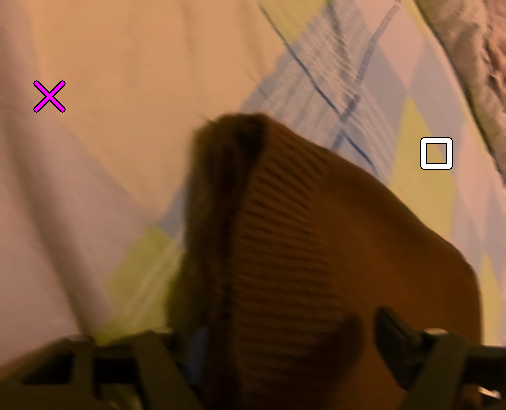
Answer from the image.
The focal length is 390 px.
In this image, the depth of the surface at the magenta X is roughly twelve centimetres.
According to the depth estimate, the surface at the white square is forty-three centimetres from the camera.
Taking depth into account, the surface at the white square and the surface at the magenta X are forty-two centimetres apart.
